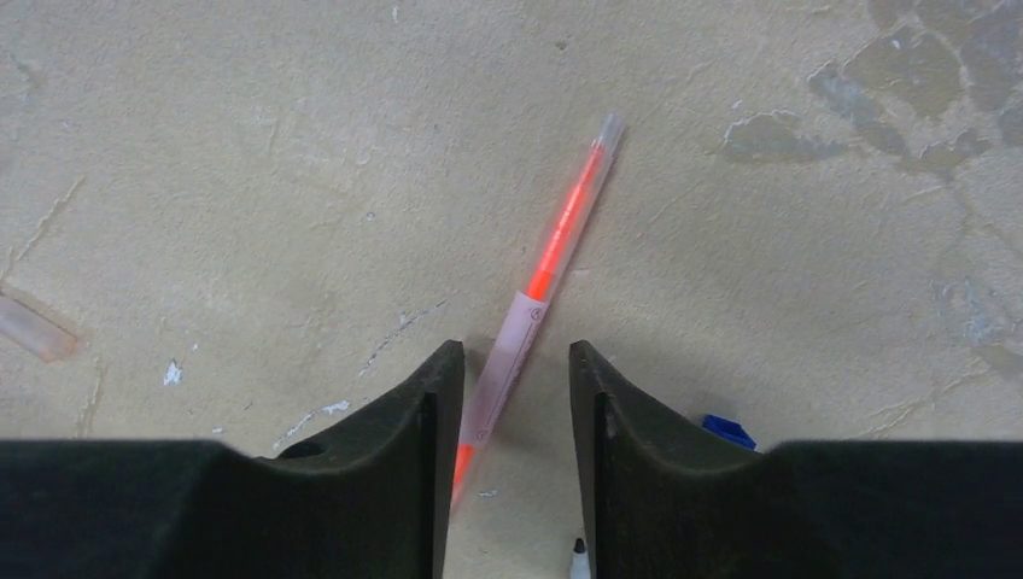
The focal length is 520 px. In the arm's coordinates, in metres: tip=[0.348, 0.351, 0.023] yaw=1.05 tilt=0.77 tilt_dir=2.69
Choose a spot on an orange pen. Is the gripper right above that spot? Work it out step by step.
Orange pen: at (531, 302)
Where the gripper would land: (517, 346)
Error right in the picture ~ 0.005 m
Error up in the picture ~ 0.014 m
Picture right, in the arm's axes = (cos(yaw), sin(yaw)) = (cos(1.05), sin(1.05)) = (0.498, 0.867)
Picture up, in the arm's axes = (-sin(yaw), cos(yaw)) = (-0.867, 0.498)
Move = error right * picture right + error up * picture up = 0.005 * (0.498, 0.867) + 0.014 * (-0.867, 0.498) = (-0.010, 0.011) m
Goal = tip + move = (0.348, 0.351) + (-0.010, 0.011) = (0.338, 0.362) m
Length of the move = sqrt((-0.010)**2 + 0.011**2) = 0.015 m
Lined up (within 0.02 m)? 0.015 < 0.02, so yes
